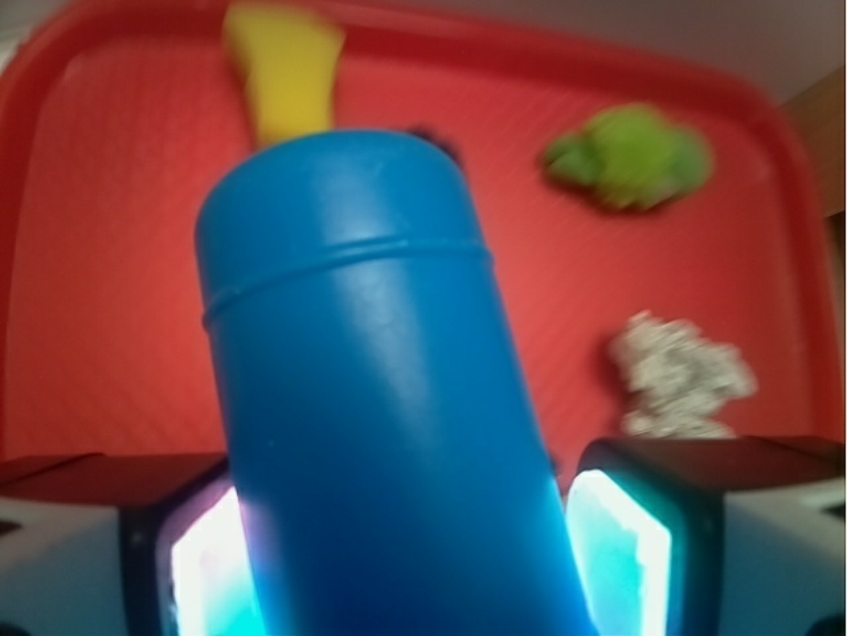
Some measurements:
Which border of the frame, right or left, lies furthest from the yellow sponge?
right
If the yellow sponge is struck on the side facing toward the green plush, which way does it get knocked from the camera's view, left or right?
left
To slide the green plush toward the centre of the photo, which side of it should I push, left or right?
right
